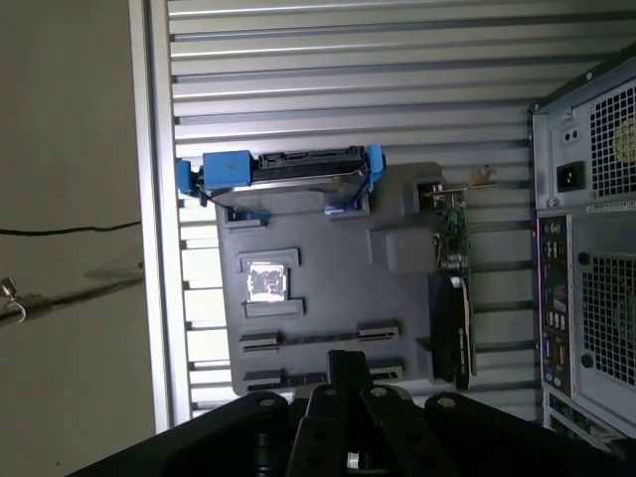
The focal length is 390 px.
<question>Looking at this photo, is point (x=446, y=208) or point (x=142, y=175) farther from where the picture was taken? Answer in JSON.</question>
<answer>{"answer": "point (x=142, y=175)"}</answer>
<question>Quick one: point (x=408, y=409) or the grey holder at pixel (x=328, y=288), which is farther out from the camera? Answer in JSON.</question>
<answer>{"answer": "grey holder at pixel (x=328, y=288)"}</answer>
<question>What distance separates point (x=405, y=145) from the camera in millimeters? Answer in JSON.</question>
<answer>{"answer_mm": 376}</answer>
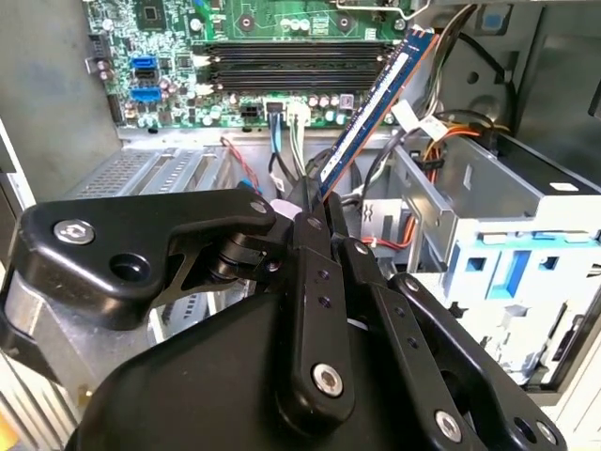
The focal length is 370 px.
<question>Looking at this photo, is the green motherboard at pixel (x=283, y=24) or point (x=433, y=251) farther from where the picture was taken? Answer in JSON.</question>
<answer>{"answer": "green motherboard at pixel (x=283, y=24)"}</answer>
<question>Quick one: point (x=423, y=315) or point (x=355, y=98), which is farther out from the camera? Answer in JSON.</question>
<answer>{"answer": "point (x=355, y=98)"}</answer>
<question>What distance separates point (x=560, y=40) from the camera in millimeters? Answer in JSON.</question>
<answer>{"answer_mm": 278}</answer>
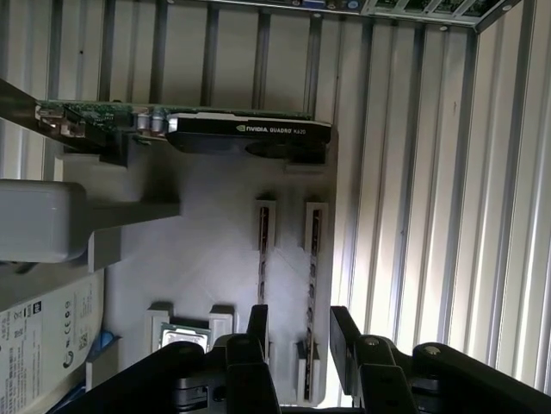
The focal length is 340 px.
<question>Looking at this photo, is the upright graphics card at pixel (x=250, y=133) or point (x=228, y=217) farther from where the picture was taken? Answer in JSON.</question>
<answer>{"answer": "point (x=228, y=217)"}</answer>
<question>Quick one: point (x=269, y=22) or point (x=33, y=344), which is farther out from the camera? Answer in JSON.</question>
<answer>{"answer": "point (x=269, y=22)"}</answer>
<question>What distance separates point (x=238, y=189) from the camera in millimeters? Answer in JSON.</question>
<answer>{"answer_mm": 252}</answer>
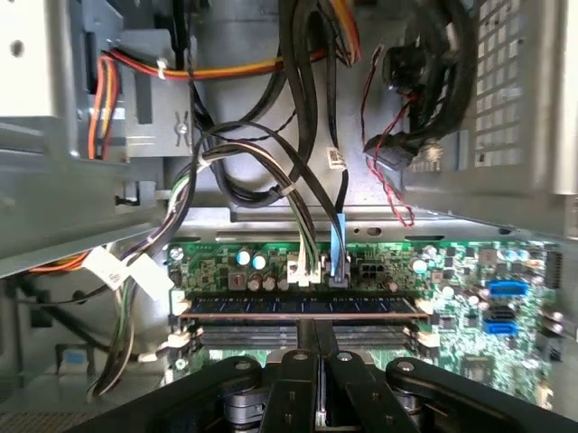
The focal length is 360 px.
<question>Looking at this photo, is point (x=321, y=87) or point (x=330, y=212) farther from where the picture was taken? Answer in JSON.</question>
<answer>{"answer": "point (x=321, y=87)"}</answer>
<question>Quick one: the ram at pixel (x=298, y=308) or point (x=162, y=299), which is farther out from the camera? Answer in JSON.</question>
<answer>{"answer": "point (x=162, y=299)"}</answer>
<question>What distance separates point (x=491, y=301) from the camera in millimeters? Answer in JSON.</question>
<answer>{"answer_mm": 223}</answer>
